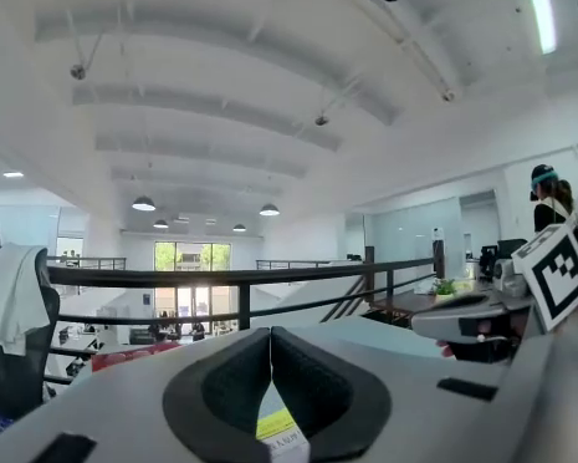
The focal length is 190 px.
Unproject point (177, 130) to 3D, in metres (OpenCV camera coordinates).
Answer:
(-2.270, -2.145, 3.232)

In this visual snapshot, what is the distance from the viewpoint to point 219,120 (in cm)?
320.3

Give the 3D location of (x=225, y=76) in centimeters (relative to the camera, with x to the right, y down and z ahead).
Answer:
(-90.3, -236.8, 228.6)

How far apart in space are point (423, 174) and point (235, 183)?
4.749 m

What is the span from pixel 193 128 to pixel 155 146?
3.418 feet

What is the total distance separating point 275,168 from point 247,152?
0.899 meters

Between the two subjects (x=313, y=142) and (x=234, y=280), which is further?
(x=313, y=142)

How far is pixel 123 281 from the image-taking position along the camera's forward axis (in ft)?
1.990

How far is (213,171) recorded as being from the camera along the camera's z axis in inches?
187.12

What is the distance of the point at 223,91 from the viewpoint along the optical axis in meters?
2.579

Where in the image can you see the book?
(277, 428)

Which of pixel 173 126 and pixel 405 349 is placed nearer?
pixel 405 349

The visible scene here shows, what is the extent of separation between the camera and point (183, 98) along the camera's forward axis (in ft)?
8.260

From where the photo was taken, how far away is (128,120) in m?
2.571

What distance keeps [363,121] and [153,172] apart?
523.7 centimetres

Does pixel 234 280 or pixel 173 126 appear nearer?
pixel 234 280

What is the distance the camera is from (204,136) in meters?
3.602

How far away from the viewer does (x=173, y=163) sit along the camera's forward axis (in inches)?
162.67
